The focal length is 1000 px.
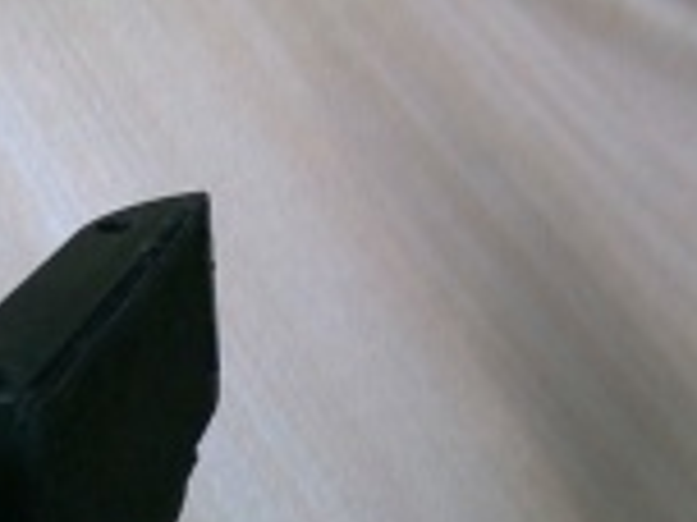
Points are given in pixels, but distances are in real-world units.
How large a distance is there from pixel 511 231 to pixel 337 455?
4.5 cm

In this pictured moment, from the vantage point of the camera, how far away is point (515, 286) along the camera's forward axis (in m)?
0.16

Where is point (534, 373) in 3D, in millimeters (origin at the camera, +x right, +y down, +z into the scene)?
(29, 17, 155)

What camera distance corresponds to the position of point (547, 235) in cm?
15.5

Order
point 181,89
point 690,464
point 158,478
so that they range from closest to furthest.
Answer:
point 158,478
point 690,464
point 181,89

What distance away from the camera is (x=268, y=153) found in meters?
0.17

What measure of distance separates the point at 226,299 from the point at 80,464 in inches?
3.65

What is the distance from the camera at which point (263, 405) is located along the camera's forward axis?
0.16 m

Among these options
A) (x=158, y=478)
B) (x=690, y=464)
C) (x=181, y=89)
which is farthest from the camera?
(x=181, y=89)

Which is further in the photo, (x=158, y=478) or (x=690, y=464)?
(x=690, y=464)

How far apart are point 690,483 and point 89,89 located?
117 mm

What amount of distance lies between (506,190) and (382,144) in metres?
0.02

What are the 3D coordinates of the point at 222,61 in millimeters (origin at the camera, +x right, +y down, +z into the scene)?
(-21, -33, 168)

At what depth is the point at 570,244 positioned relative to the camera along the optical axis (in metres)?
0.15

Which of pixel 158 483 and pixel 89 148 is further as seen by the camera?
pixel 89 148

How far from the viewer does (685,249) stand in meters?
0.15

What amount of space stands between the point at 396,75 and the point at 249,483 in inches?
2.72

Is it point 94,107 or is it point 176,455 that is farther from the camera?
point 94,107

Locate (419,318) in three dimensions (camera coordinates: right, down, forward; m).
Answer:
(0.012, 0.009, 0.159)

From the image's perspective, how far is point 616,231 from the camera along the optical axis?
15.3 cm

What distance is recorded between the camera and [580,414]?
153 mm

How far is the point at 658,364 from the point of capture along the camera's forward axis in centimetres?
15.1
